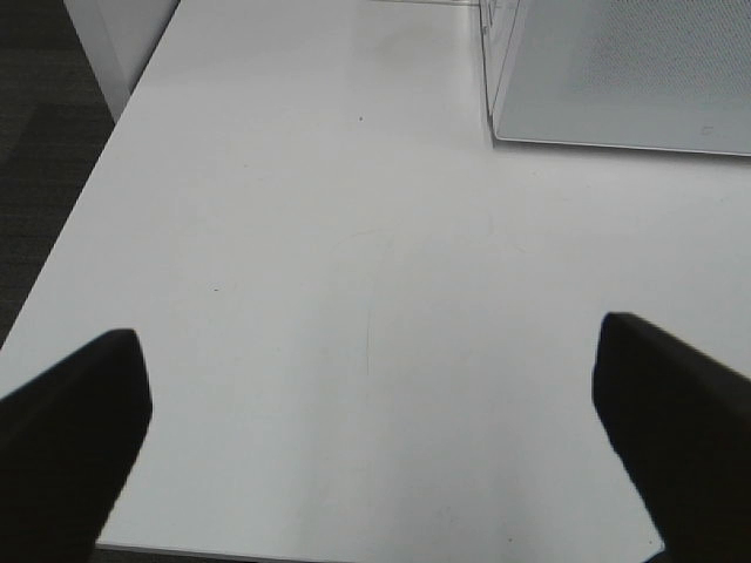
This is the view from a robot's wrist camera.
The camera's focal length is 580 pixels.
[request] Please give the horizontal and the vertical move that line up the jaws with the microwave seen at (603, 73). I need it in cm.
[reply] 18.6 right and 4.4 up
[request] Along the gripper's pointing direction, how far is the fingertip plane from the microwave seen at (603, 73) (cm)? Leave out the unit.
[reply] 37.4
